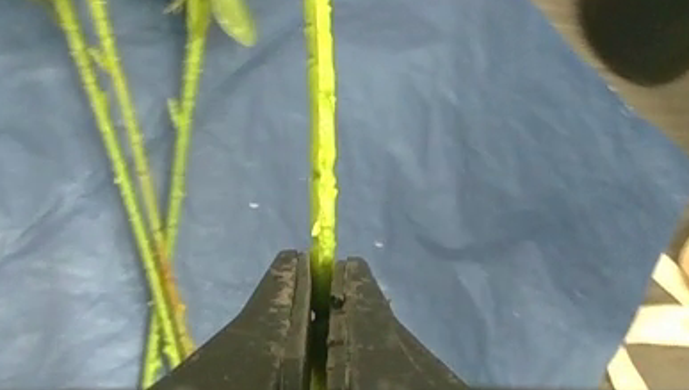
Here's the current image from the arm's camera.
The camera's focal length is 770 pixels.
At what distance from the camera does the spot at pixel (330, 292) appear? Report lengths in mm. 120
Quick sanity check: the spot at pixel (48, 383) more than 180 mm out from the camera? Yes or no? yes
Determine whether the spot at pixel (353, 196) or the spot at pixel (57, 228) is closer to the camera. spot at pixel (57, 228)
